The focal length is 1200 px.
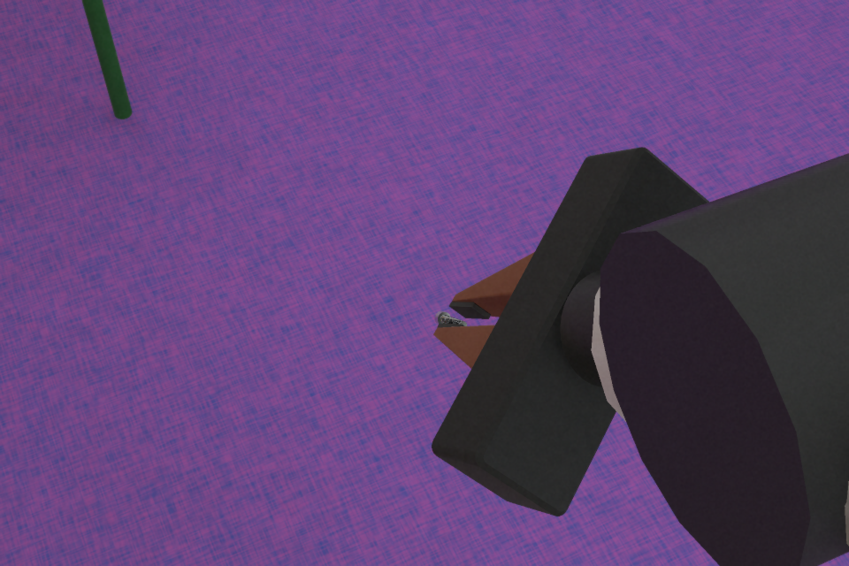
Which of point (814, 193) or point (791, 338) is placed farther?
point (814, 193)

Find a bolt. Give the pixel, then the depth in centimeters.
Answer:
[447, 319], 51.6 centimeters

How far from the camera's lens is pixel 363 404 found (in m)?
1.59

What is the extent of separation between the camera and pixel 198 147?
185.7 centimetres

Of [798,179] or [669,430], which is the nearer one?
[798,179]

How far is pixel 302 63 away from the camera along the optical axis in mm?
1968

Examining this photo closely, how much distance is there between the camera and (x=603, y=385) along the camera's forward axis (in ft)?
1.19

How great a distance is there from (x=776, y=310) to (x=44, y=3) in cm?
198.8

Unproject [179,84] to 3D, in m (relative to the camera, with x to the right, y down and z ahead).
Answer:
(-0.394, -0.320, 1.938)

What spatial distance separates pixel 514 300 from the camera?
43.5 cm

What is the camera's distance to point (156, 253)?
1734 mm

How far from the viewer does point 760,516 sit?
0.29m

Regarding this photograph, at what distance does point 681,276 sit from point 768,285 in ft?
0.07

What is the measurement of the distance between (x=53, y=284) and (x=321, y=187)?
41.2 centimetres

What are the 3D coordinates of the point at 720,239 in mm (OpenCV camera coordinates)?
(69, -10, 281)

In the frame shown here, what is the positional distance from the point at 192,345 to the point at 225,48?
23.13 inches

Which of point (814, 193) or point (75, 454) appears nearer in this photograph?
point (814, 193)

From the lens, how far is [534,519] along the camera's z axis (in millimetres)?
1490
